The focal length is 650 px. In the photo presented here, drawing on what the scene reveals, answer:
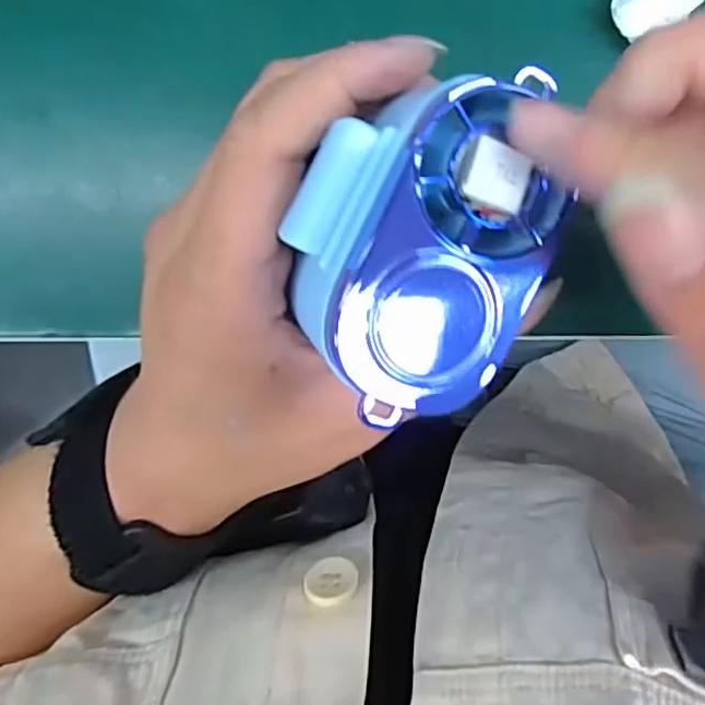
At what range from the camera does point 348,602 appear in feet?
0.676

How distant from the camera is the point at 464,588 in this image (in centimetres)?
21.1

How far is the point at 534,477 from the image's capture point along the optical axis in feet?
0.835

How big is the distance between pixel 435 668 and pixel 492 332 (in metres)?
0.113

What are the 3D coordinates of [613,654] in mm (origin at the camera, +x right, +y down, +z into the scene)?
(72, 77, 179)

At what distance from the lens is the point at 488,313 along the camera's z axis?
125mm

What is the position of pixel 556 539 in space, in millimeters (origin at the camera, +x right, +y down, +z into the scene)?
(69, 58, 216)

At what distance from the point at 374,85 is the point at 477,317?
0.056 meters

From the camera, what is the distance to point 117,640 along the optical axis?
21.5 centimetres

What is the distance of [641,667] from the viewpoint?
0.176m

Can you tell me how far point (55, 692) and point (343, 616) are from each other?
0.227 ft

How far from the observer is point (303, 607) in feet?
0.674

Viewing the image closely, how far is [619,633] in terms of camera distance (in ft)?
0.603

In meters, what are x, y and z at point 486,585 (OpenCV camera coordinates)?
(0.044, 0.067, 0.208)

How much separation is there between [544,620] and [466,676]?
2.5 centimetres

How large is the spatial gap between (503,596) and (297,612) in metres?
0.058

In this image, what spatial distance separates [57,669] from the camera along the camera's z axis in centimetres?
20.5
